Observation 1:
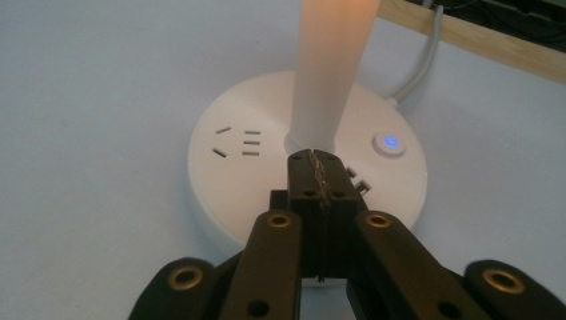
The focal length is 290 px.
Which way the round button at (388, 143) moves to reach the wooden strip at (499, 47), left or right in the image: right.
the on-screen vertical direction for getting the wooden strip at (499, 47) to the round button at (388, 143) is down
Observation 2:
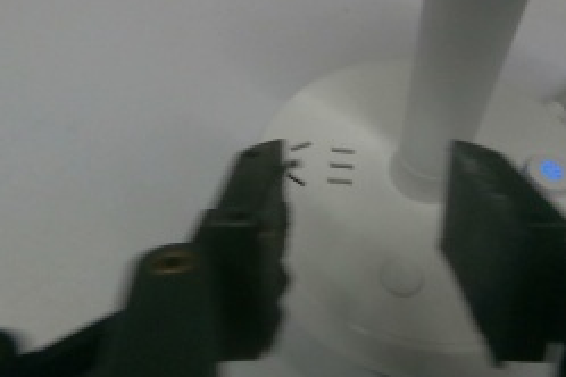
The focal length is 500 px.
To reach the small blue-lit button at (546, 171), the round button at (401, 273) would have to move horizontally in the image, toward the right.
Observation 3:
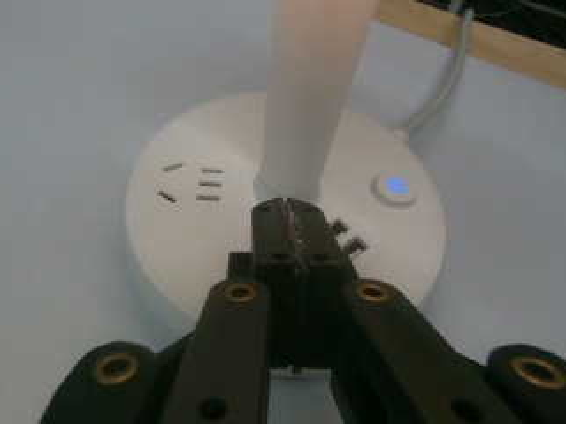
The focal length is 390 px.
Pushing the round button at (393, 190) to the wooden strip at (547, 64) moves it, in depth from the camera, farther
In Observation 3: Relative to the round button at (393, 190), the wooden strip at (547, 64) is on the right in the image.
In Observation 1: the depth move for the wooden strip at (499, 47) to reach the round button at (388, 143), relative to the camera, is closer
